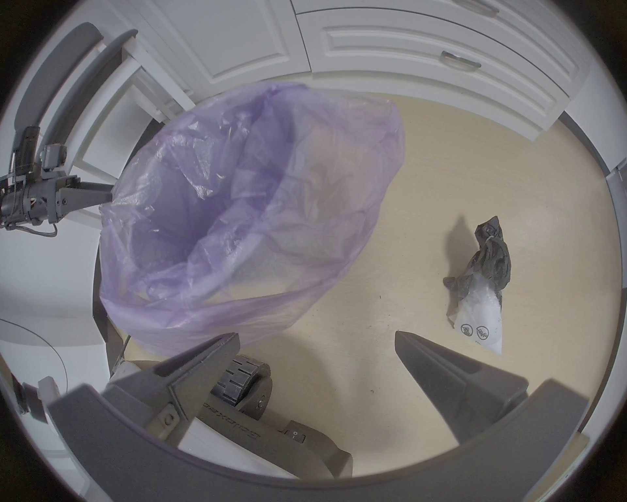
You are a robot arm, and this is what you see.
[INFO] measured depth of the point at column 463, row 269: 26.3 centimetres
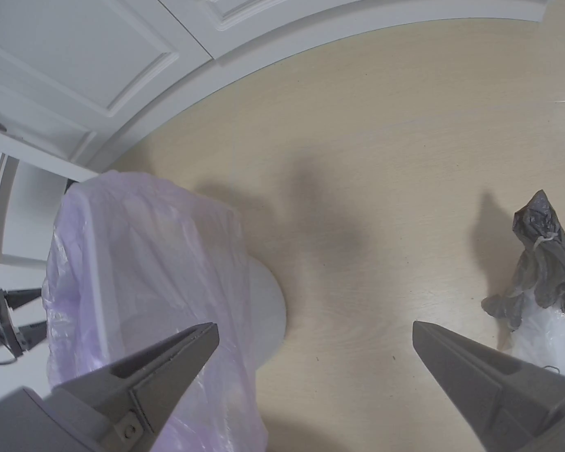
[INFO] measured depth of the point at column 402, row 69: 27.8 centimetres
